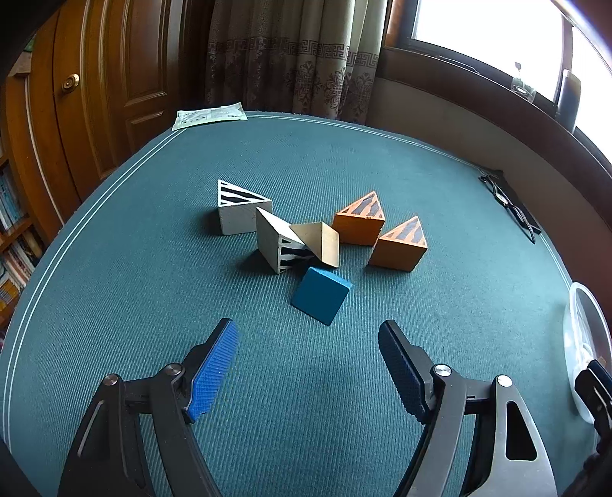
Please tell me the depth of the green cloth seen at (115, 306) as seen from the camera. 126 mm
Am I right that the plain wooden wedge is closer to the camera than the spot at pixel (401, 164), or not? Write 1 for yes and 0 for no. 1
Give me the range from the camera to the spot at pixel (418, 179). 294 mm
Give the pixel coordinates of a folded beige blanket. No folded beige blanket in view
